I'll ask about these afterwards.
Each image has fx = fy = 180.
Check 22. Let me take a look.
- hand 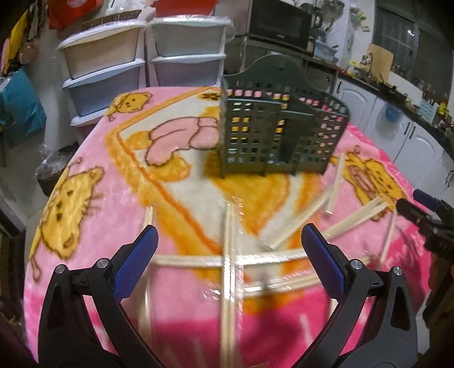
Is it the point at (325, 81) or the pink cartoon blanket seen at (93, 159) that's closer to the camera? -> pink cartoon blanket seen at (93, 159)
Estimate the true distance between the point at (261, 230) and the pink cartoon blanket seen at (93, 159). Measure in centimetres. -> 29.5
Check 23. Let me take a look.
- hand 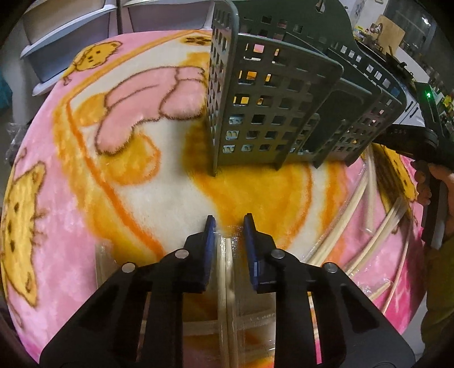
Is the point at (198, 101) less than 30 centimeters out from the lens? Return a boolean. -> true
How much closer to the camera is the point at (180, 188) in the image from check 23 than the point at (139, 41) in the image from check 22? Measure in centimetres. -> 32.7
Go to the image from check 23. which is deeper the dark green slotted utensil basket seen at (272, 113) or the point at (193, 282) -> dark green slotted utensil basket seen at (272, 113)
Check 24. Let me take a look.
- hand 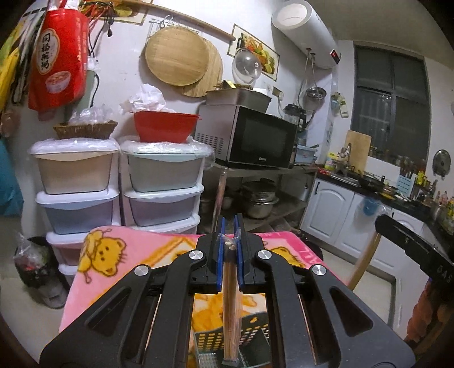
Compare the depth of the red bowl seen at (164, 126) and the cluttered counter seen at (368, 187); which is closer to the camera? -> red bowl
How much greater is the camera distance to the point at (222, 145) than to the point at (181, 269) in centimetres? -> 72.5
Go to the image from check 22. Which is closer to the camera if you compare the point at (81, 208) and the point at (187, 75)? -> point at (81, 208)
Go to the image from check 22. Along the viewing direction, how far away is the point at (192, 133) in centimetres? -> 31.3
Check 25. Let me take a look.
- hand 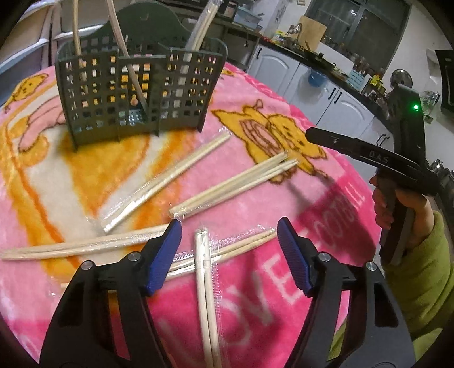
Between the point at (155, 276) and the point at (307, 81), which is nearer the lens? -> point at (155, 276)
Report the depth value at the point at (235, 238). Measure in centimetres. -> 14.6
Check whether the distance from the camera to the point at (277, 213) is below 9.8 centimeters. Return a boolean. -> false
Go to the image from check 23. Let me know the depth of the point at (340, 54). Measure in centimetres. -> 11.5
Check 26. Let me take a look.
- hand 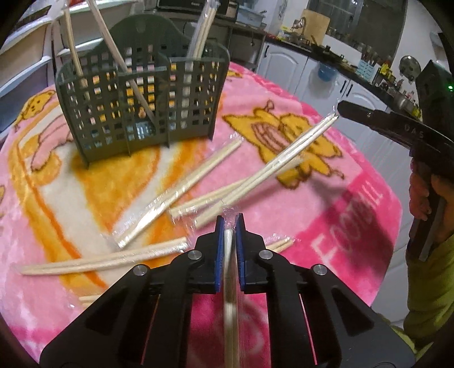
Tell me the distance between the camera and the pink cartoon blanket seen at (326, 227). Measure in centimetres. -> 17.1
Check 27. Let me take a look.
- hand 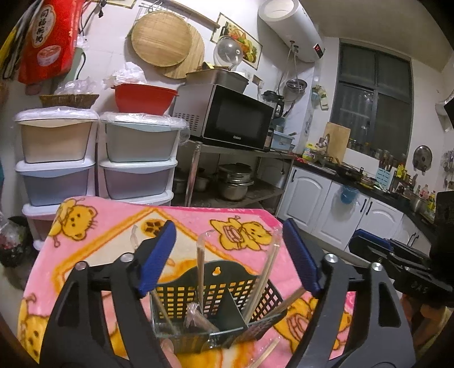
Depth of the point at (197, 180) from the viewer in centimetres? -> 110.8
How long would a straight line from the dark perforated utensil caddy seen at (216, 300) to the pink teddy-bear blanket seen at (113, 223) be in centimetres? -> 36.4
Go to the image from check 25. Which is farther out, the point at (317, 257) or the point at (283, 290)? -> point at (283, 290)
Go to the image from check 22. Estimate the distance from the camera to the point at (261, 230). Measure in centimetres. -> 18.1
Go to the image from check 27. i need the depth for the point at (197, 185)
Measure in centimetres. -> 112.5
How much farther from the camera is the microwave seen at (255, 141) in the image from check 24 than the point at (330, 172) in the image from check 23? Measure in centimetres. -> 63.5
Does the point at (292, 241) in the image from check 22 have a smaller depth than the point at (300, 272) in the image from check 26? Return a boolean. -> false
